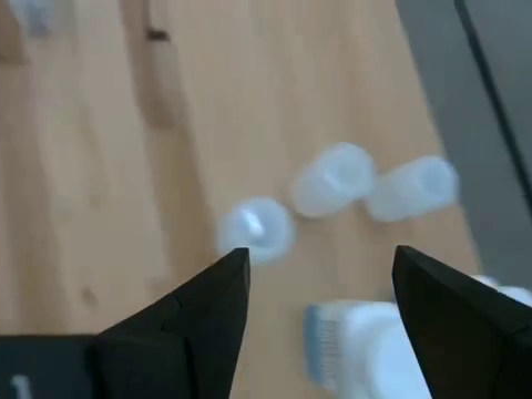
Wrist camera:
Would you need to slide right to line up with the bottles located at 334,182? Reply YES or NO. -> YES
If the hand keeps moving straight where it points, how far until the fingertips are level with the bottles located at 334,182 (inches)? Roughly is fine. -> roughly 3 in
